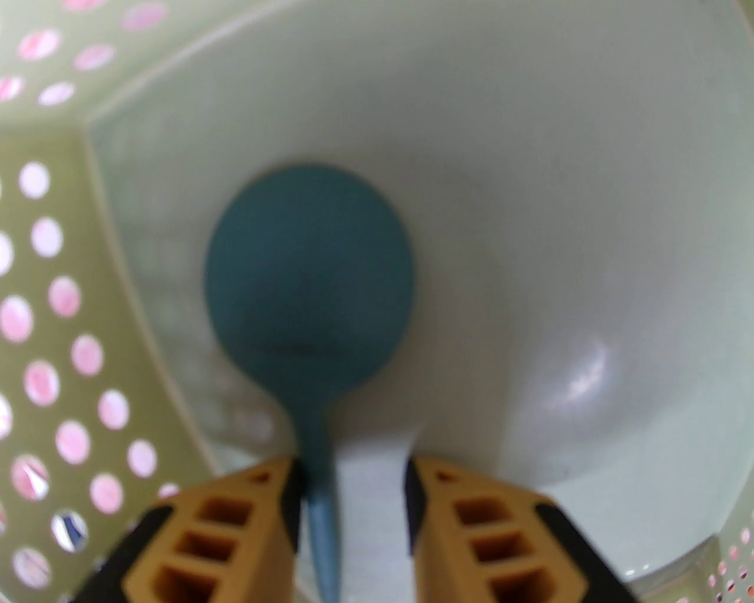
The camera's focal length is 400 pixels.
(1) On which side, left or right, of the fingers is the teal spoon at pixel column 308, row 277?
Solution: left
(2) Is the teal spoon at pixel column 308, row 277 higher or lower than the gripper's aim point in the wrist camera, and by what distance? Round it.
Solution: 2 inches up
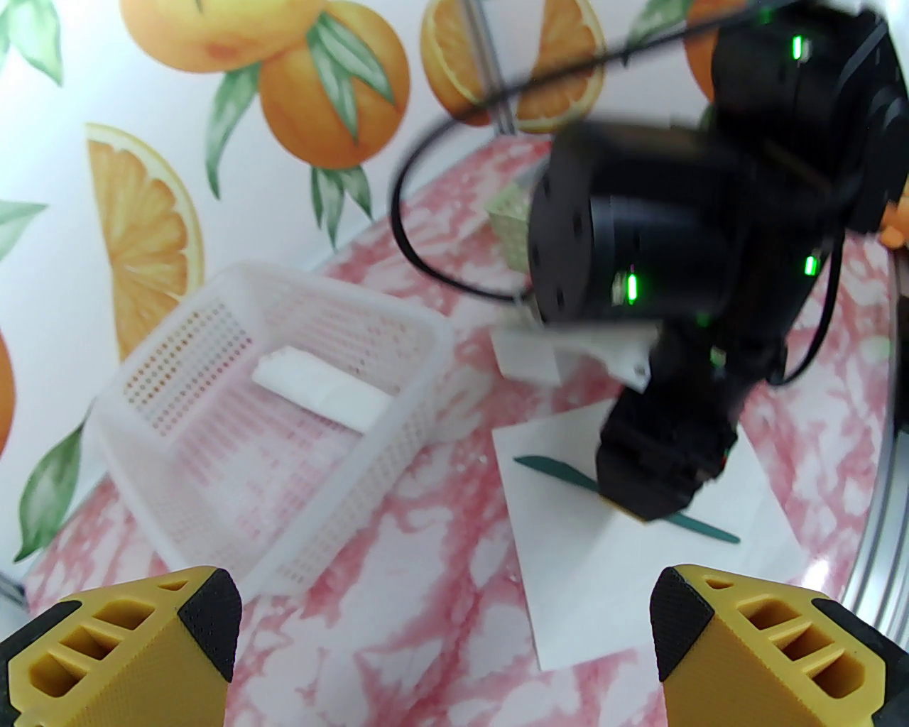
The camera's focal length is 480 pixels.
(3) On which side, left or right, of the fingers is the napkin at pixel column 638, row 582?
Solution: right
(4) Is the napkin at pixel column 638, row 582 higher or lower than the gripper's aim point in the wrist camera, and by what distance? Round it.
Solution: 7 inches down
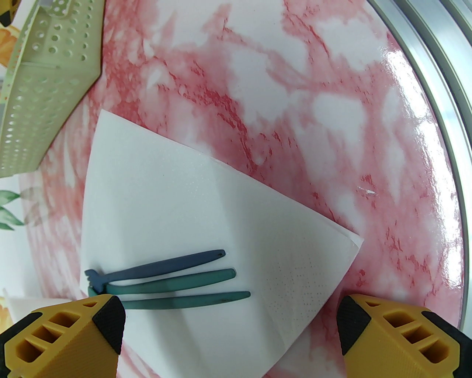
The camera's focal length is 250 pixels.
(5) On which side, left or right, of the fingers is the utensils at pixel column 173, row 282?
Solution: left
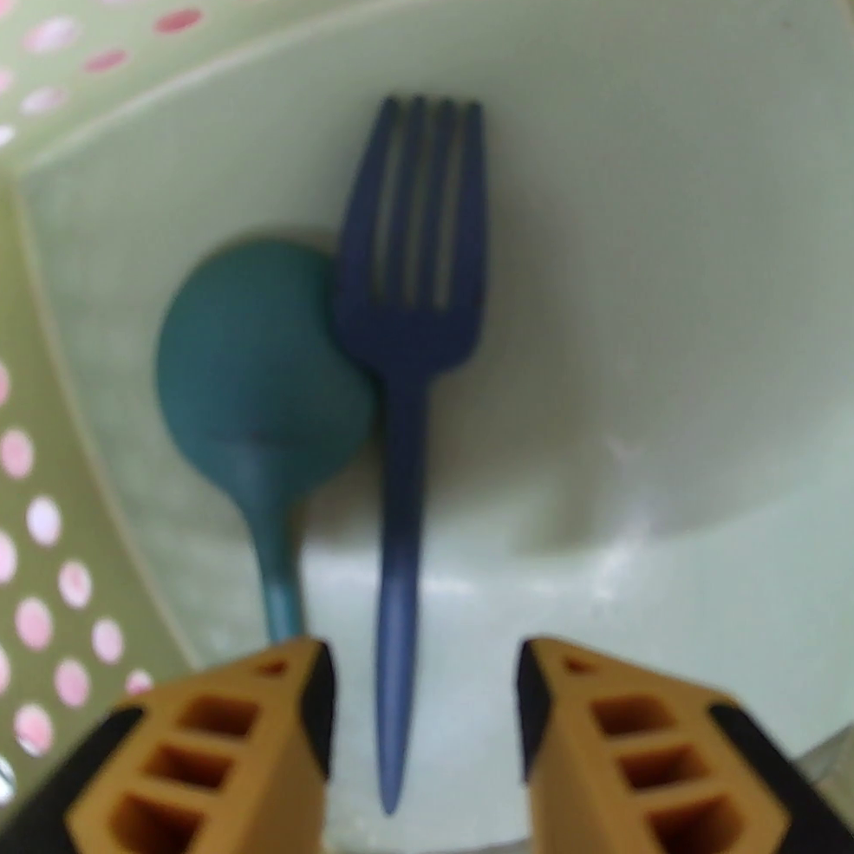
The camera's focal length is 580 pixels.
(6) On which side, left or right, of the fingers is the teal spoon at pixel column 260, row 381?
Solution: left
